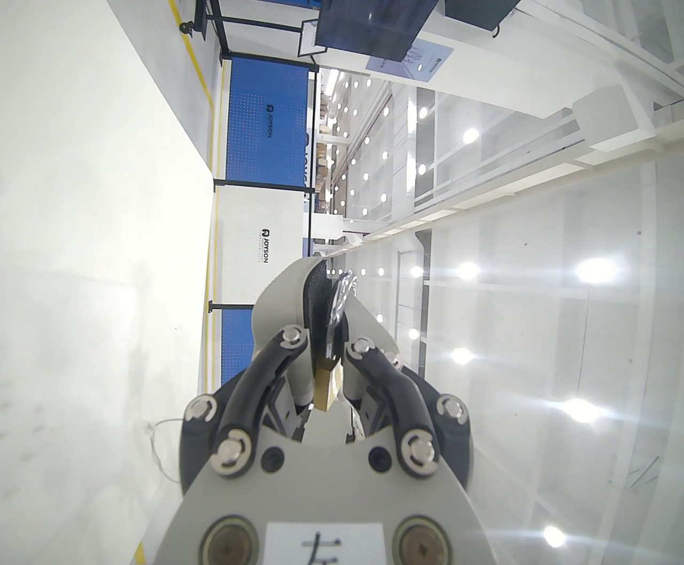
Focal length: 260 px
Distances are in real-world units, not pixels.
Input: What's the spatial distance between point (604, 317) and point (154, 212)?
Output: 6.83 m
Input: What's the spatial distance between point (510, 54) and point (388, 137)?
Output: 8.48 m
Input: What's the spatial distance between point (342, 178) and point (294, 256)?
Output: 10.04 m
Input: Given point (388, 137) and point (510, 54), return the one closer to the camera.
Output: point (510, 54)
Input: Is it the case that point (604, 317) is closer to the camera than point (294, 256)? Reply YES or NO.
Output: NO
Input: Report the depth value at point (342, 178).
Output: 11.93 m
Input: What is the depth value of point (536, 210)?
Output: 5.61 m
